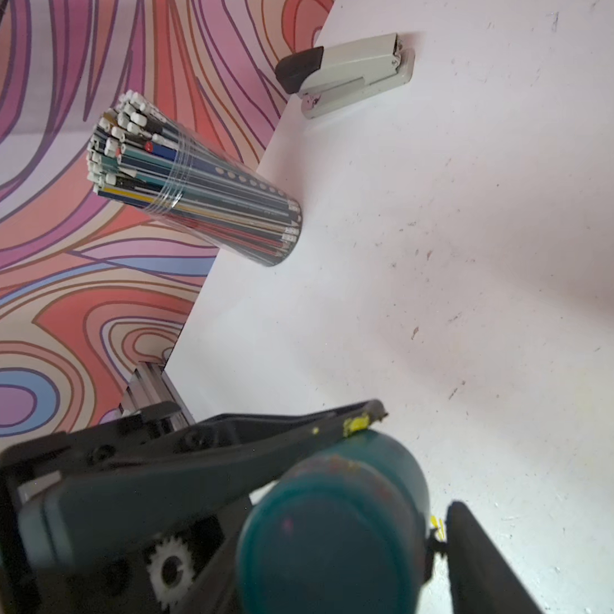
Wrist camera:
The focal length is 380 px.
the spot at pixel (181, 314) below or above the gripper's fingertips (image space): above
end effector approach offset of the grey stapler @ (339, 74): 38.8 cm
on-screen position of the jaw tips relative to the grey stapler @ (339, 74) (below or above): below
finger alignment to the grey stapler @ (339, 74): left 2.5 cm, up 11.8 cm
